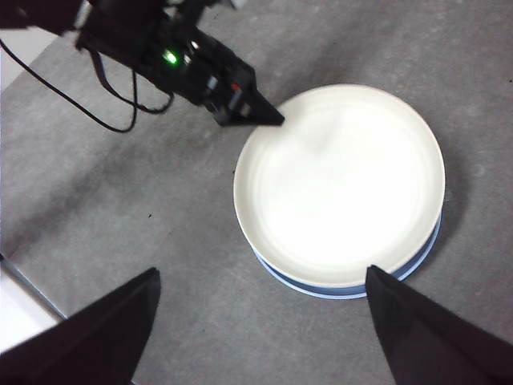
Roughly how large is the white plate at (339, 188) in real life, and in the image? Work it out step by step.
Physical size ~ 20.3 cm
Opposite edges: (234, 186), (444, 186)
Size in the image = 444 - 234 = 210 px
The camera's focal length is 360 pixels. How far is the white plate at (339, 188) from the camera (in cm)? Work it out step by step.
Distance from the camera = focal length * physical size / size in the image = 360 * 20.3 / 210 = 34.8 cm
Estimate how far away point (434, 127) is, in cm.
41.1
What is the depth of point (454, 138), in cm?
39.8
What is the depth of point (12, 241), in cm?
51.0
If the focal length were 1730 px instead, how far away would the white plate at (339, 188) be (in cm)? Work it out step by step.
Distance from the camera = focal length * physical size / size in the image = 1730 * 20.3 / 210 = 167.2 cm
